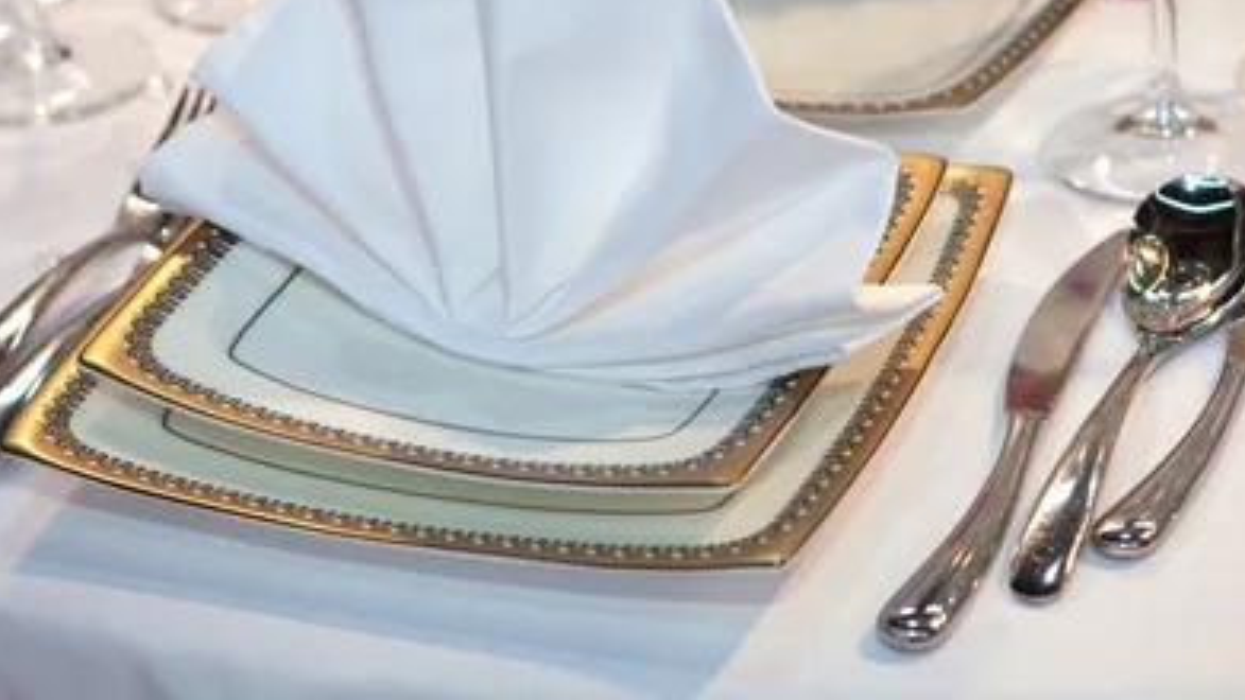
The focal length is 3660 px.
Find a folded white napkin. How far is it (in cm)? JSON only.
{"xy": [539, 167], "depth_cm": 108.5}
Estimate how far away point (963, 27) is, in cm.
130.7
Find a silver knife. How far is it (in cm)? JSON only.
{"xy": [1004, 482], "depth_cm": 101.4}
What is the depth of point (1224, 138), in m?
1.216
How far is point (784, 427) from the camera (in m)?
1.013
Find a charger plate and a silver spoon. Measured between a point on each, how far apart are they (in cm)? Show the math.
Charger plate: pixel (590, 539), depth ≈ 98.7 cm
Silver spoon: pixel (1163, 319), depth ≈ 108.8 cm
Difference in the image plane ≈ 17.6 cm
Depth difference = 108.8 - 98.7 = 10.1 cm
Total distance = √(difference in the image plane² + depth difference²) = √(17.6² + 10.1²) = 20.3 cm
